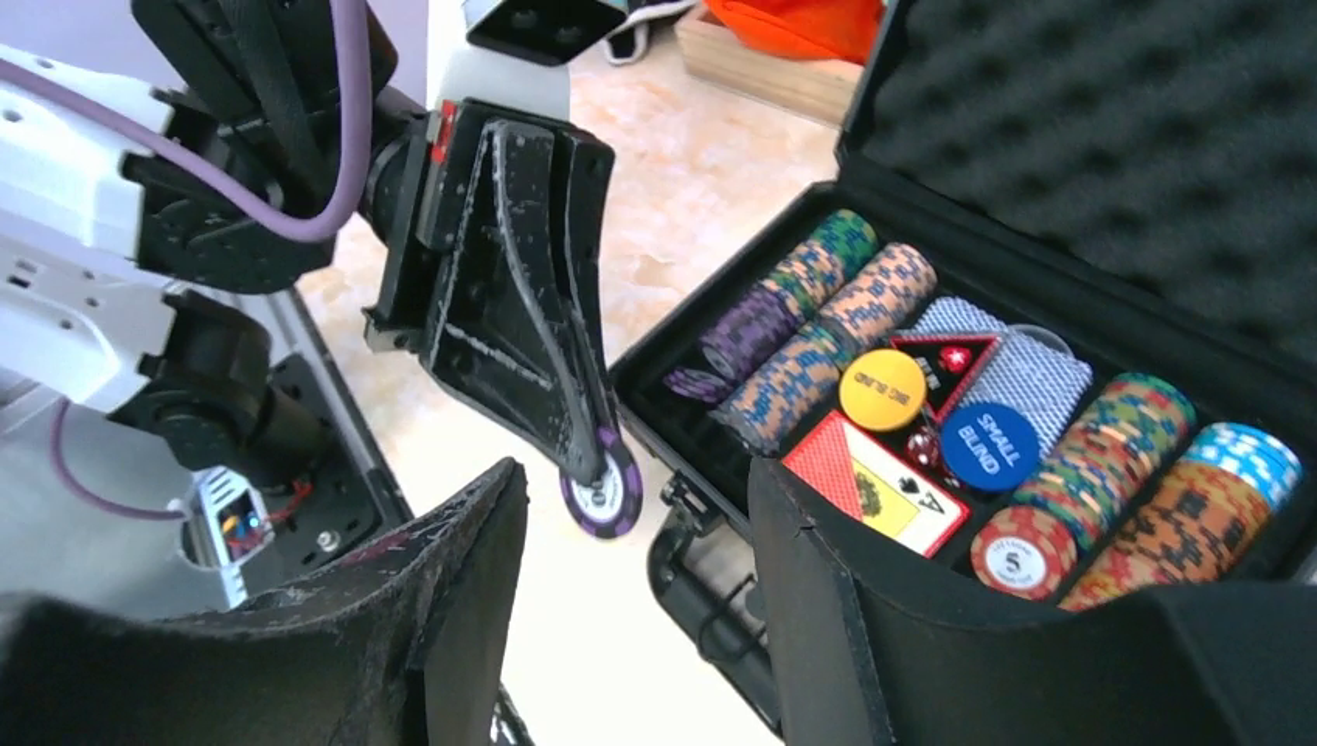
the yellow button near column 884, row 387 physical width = 47 mm
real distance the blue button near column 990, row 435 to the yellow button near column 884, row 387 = 60 mm
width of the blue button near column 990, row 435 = 48 mm
